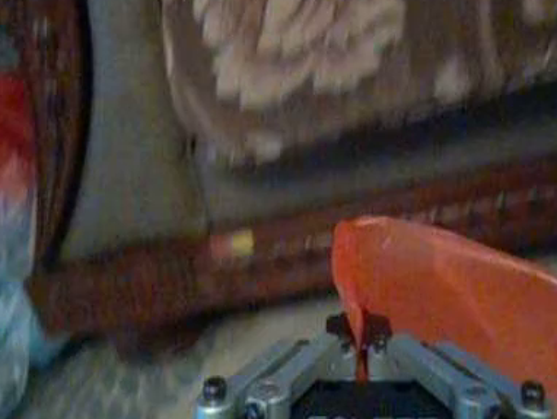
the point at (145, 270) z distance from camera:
0.658 m
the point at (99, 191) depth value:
0.623 m
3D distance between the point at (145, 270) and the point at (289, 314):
0.219 m
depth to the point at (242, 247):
0.623 m
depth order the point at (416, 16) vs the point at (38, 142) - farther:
The point at (38, 142)
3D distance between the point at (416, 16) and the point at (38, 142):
0.455 m
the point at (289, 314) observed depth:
0.742 m
